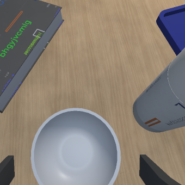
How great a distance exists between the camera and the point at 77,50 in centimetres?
21.7

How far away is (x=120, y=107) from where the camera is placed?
0.190 m

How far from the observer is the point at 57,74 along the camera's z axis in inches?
7.99

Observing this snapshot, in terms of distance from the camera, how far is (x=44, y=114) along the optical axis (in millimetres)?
183

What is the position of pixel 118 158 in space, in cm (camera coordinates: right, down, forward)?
(2.3, 5.9, 14.3)

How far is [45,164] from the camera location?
0.151m

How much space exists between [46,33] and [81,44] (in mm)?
52

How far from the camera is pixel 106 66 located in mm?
209

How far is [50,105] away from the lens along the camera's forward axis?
0.187 metres

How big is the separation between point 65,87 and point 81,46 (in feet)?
0.225

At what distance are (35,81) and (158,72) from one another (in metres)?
0.160

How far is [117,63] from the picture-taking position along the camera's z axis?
21.1 centimetres

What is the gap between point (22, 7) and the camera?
0.699ft

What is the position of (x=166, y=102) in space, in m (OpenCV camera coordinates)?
(0.052, 0.007, 0.117)

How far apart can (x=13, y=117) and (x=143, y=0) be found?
0.858ft

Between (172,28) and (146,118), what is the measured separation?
149 millimetres

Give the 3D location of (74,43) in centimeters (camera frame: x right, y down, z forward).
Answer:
(-2.6, -7.2, 22.1)
